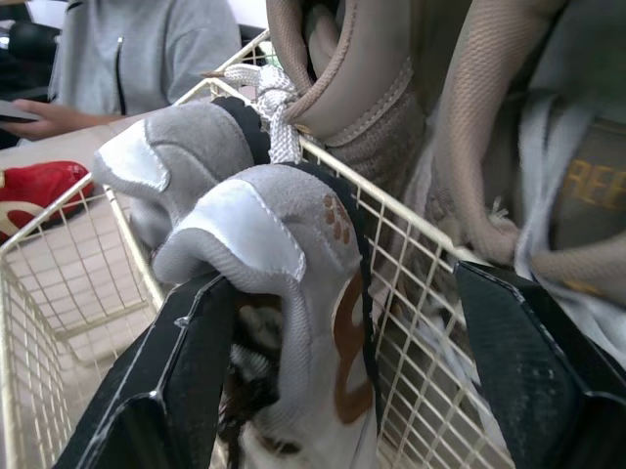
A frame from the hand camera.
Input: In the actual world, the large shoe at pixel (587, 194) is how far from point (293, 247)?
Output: Roughly 0.072 metres in a straight line.
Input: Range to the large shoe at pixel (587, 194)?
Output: Roughly 0.091 metres from the viewpoint.
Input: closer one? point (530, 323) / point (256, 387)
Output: Closer: point (530, 323)
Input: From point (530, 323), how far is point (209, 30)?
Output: That's roughly 0.790 metres.
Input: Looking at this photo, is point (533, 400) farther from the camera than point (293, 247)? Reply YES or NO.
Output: NO
